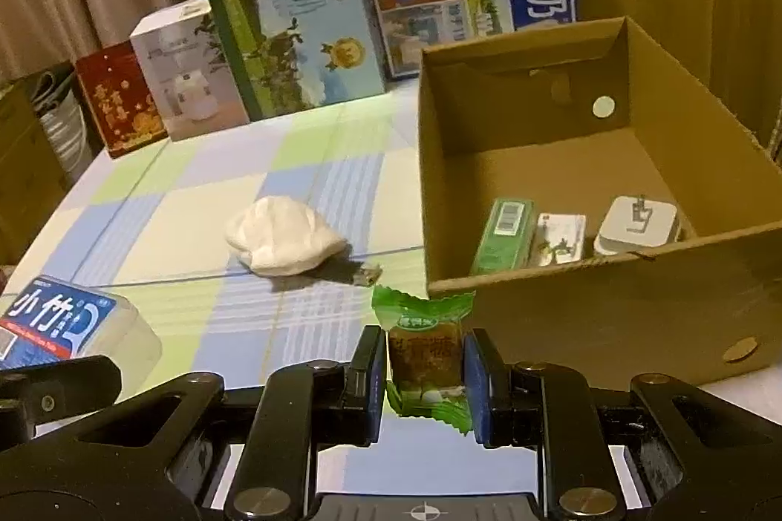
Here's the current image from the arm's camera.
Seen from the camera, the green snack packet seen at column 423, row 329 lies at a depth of 14.3 cm.
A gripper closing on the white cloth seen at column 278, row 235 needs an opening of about 8.2 cm.
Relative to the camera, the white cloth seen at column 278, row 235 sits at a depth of 48.7 cm.
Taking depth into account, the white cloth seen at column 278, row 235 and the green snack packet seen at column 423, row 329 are 36.8 cm apart.
